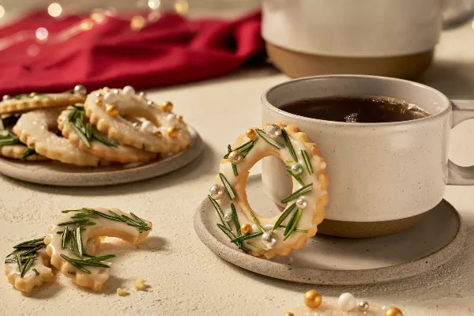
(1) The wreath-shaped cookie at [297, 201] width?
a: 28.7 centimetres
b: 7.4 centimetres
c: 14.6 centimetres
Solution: b
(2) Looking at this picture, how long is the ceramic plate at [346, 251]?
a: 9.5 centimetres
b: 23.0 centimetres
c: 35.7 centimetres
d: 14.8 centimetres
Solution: d
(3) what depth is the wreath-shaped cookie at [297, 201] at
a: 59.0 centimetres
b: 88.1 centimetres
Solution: a
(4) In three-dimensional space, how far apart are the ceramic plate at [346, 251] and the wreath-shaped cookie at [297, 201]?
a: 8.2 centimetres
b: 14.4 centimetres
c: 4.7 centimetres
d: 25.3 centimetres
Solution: c
